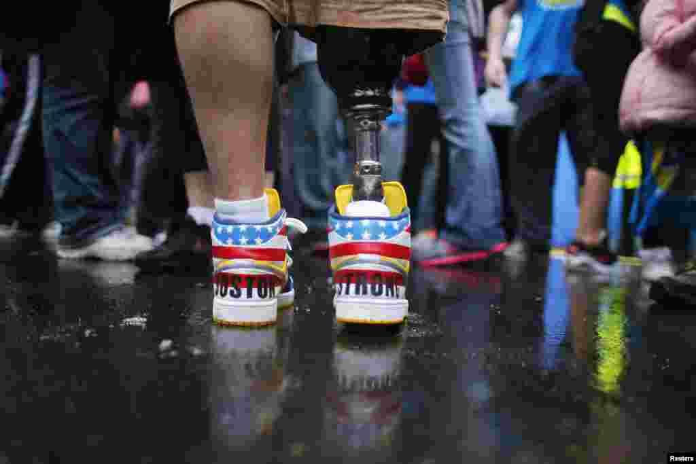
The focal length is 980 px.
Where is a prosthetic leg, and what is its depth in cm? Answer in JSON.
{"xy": [371, 198], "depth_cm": 117.9}
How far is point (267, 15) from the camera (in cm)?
110.7
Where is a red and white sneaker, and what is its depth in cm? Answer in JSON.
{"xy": [370, 259], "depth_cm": 113.8}
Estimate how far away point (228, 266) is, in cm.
115.2
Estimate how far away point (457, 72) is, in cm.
202.8
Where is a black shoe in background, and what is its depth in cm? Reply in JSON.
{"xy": [180, 249], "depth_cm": 173.2}
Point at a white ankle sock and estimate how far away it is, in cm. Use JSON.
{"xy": [243, 210], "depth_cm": 115.1}
